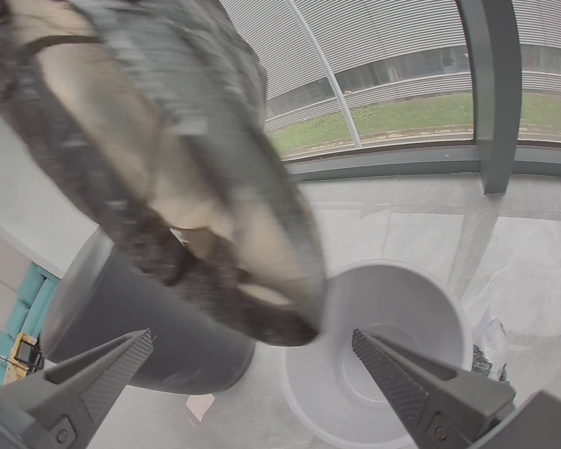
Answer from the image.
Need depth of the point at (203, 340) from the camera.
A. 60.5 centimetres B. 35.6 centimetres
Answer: B. 35.6 centimetres
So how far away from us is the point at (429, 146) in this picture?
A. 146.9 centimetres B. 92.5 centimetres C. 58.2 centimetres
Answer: C. 58.2 centimetres
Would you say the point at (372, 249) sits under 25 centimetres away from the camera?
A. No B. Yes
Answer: A. No
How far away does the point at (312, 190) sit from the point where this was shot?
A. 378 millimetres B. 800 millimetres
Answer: B. 800 millimetres
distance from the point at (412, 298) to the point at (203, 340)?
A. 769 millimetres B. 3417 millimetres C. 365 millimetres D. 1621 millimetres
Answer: C. 365 millimetres
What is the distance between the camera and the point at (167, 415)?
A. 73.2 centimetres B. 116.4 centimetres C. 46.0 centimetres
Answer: C. 46.0 centimetres
